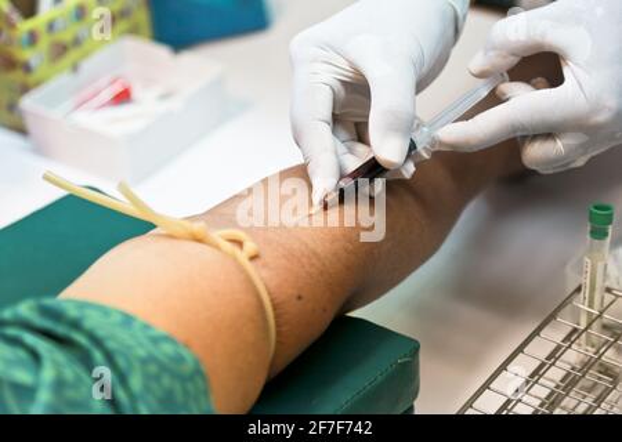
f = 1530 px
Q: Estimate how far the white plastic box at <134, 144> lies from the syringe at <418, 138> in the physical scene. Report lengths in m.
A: 0.326 meters
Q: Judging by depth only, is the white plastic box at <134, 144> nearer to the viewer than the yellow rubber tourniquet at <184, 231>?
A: no
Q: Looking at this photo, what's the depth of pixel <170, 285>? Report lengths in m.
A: 0.853 meters
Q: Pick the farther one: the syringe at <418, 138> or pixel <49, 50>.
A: pixel <49, 50>
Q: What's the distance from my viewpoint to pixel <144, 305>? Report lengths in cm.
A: 83.9 centimeters
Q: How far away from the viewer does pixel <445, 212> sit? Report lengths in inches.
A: 41.5 inches
